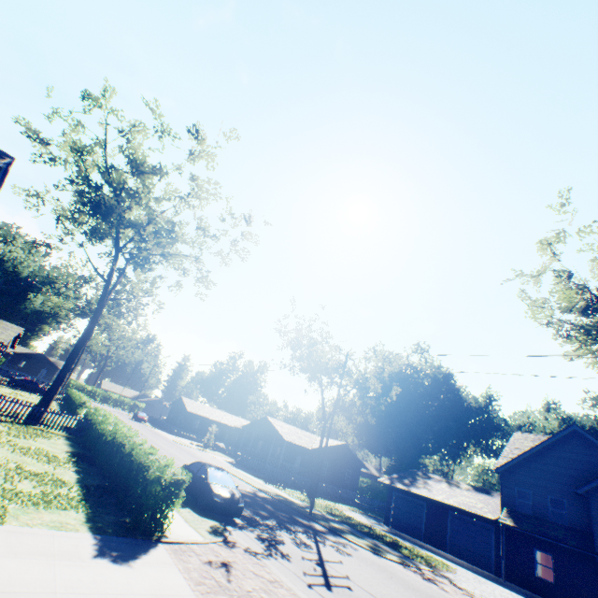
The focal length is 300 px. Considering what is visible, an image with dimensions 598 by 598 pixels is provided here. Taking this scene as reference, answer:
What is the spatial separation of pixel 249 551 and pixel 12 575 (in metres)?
7.08

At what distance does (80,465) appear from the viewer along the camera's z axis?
14109mm

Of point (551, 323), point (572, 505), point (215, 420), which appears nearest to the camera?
point (551, 323)

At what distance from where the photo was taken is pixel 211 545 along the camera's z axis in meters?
9.79

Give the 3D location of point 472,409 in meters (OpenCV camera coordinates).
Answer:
(30.34, 19.38, 52.34)

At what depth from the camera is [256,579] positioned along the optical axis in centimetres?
845

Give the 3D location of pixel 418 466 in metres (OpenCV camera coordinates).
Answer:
(21.33, 30.03, 53.53)

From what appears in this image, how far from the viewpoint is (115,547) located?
772 centimetres

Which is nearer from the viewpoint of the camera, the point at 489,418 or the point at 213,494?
the point at 213,494

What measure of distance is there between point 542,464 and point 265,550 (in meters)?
23.3

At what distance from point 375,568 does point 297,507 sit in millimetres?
9291

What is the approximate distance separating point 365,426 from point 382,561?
39230mm

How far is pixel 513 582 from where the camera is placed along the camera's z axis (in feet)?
68.6

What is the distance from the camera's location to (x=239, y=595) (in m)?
7.32

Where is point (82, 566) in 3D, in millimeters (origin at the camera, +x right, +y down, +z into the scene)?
(-4660, 5767, 6441)

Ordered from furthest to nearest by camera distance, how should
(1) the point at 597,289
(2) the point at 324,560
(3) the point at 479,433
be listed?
(3) the point at 479,433, (1) the point at 597,289, (2) the point at 324,560

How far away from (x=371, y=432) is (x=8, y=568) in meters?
54.1

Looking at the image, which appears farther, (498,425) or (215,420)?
(215,420)

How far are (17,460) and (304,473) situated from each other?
3318 cm

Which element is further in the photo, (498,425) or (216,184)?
(498,425)

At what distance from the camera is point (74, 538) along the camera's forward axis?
746 centimetres

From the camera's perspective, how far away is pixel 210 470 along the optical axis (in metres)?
14.8

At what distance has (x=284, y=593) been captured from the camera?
821 centimetres
